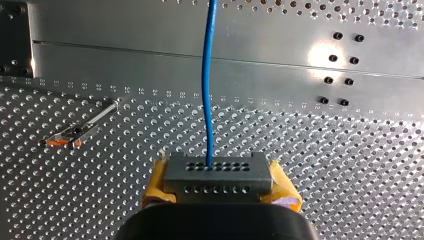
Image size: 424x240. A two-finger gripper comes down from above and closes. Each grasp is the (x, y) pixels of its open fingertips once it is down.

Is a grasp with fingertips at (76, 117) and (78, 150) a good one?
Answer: Yes

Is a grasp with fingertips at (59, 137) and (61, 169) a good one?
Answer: No

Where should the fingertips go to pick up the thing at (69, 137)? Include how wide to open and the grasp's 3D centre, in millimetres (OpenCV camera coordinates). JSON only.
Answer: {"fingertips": [[51, 114], [97, 149]], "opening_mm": 57, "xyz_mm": [-146, 4, 319]}

